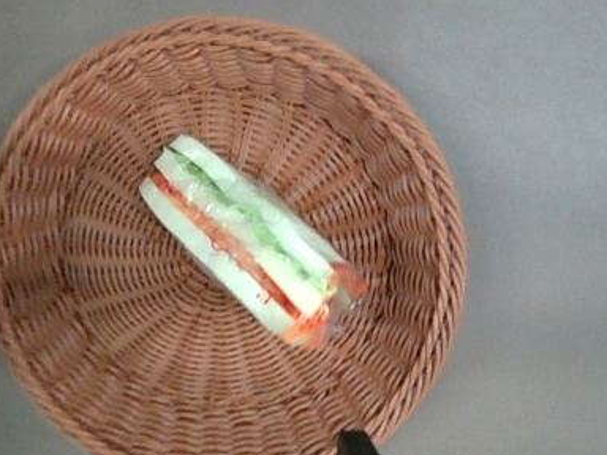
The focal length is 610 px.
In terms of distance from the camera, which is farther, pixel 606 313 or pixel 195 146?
pixel 606 313

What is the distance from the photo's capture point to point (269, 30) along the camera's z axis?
1.113 ft

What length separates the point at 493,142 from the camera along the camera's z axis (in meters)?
0.41

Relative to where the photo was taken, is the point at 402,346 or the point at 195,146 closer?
the point at 195,146

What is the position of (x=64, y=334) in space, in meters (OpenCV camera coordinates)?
(-0.163, 0.072, 0.402)

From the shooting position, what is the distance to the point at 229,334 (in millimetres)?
415

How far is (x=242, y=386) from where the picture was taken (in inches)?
16.74

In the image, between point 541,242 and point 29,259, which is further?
point 541,242

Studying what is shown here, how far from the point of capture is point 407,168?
0.36m

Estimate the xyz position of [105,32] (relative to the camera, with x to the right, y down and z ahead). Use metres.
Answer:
(-0.129, -0.127, 0.390)

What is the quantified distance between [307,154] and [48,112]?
0.16 meters

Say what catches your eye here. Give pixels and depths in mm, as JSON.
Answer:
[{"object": "basket", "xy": [54, 321], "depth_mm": 399}, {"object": "sandwich", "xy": [253, 240], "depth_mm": 309}]

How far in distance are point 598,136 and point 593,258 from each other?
80 millimetres

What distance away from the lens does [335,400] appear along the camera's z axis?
1.341 feet

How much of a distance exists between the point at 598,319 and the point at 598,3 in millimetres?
205

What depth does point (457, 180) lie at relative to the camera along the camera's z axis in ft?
1.35

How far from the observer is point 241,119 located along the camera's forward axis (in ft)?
1.27

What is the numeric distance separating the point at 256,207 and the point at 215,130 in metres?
0.09
